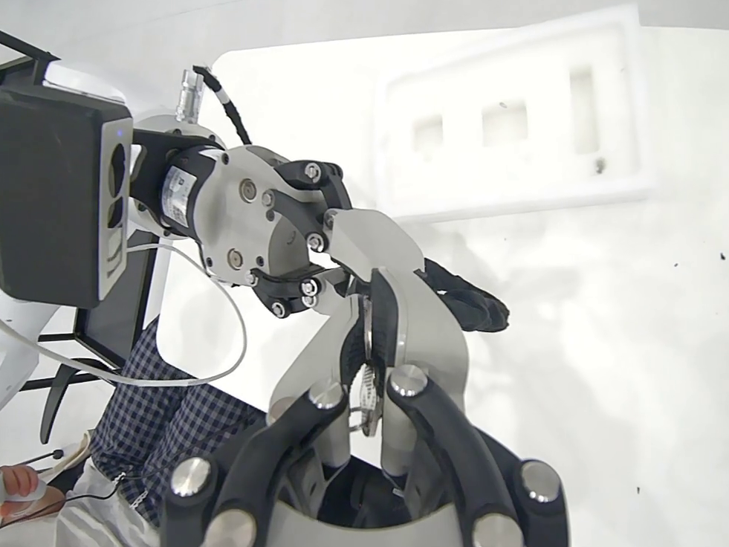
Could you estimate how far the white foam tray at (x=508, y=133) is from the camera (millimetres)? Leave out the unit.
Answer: 407
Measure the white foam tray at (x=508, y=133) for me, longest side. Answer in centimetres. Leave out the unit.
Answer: 30.7
